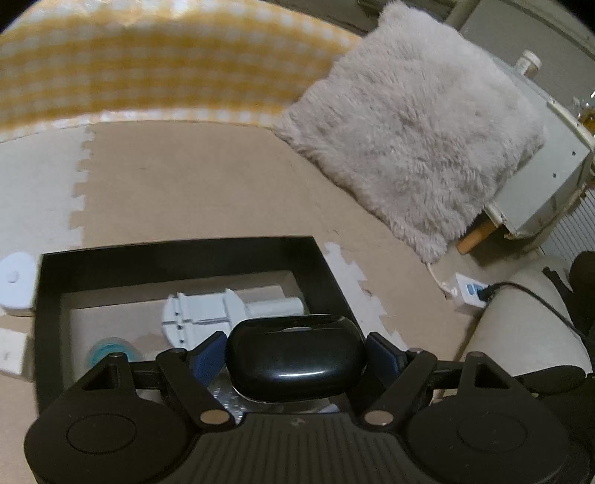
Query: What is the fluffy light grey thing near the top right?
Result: It is a fluffy cushion.
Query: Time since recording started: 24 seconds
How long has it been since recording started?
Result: 24 seconds
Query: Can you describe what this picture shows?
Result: A black gripper holds a glossy black rounded object above an open black-sided box with white items inside, on a floor of beige and white mats near a fluffy cushion and a yellow checked cloth.
Query: Tell me the distance from the viewpoint to the black box near (178, 254). In m, please. No need to be exact.
Result: Around 0.17m
Query: Looking at this photo, what's the depth of the spot at pixel (96, 165)? In m, please. No need to be exact.
Result: Around 0.25m
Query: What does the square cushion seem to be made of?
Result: It seems to be covered in soft, shaggy faux fur.
